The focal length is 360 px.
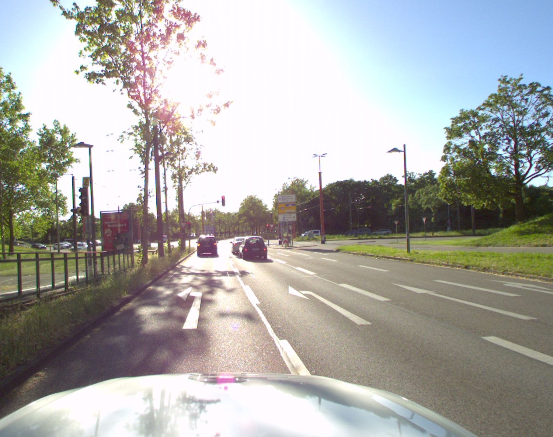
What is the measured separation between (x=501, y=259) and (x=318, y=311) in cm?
1099

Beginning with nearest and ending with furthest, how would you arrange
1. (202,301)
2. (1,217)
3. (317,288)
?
(202,301) → (317,288) → (1,217)

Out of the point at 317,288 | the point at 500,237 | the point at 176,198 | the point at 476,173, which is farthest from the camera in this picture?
the point at 176,198

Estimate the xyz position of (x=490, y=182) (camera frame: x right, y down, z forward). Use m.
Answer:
(15.60, -2.60, 30.61)

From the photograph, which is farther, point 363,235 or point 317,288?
point 363,235

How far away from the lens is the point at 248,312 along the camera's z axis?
7153 millimetres

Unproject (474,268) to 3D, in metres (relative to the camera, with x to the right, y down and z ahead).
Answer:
(7.21, 1.92, 15.02)

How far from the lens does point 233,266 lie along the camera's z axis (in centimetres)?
1812

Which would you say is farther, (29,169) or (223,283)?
(29,169)

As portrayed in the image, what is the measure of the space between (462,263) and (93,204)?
1447 cm

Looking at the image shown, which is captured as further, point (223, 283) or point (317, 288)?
point (223, 283)

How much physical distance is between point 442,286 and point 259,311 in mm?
6162

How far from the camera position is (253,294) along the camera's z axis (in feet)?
31.0

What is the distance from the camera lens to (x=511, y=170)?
32.6 meters

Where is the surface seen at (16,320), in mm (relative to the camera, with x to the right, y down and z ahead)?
(-4159, 1602, 4992)

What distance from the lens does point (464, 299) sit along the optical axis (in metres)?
8.91

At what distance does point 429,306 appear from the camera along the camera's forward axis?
8196 millimetres

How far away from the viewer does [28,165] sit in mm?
34209

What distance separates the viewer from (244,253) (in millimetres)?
23315

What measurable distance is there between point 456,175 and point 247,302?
27.4m

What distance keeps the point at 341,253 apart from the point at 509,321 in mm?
22101

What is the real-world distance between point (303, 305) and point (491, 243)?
71.6ft

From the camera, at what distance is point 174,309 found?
7290 millimetres
